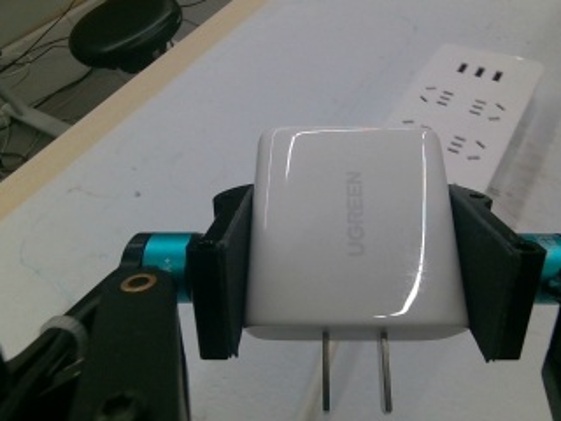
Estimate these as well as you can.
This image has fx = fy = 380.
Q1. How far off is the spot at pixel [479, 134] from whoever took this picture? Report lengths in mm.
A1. 256 mm

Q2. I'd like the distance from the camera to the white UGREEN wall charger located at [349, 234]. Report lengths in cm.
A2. 7.9 cm

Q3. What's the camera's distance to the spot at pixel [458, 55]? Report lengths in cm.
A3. 30.8 cm

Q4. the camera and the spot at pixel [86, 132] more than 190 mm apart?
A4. yes

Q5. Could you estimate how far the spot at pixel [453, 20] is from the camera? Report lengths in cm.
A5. 38.7 cm

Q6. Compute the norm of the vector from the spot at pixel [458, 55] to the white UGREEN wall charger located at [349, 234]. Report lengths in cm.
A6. 29.9 cm

